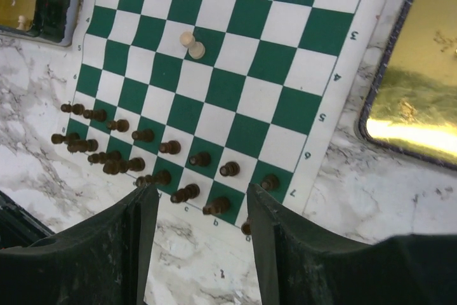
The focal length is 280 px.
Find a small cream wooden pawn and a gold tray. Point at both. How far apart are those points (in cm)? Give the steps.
Small cream wooden pawn: at (197, 49), depth: about 28.1 cm
Gold tray: at (419, 114), depth: about 21.7 cm
Difference in the image plane: about 19.6 cm
Depth difference = 28.1 - 21.7 = 6.4 cm
Total distance = sqrt(difference in the image plane^2 + depth difference^2) = sqrt(19.6^2 + 6.4^2) = 20.6 cm
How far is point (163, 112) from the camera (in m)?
0.313
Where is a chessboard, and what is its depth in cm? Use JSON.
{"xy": [210, 82], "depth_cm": 28.8}
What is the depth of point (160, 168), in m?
0.319
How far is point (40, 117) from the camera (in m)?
0.395
